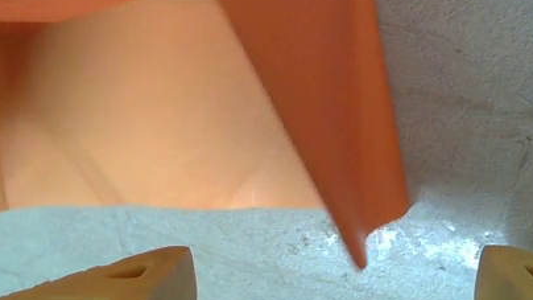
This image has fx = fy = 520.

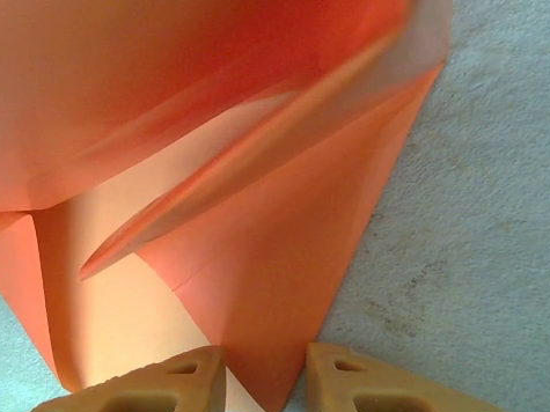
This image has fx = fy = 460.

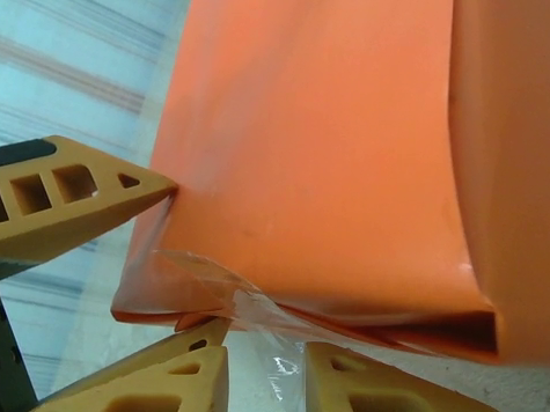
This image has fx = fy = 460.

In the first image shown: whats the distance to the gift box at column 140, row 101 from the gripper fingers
7.9 cm
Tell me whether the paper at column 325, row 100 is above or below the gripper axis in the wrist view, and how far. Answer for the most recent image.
5.3 cm up
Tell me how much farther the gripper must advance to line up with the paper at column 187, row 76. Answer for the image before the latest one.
0.8 cm
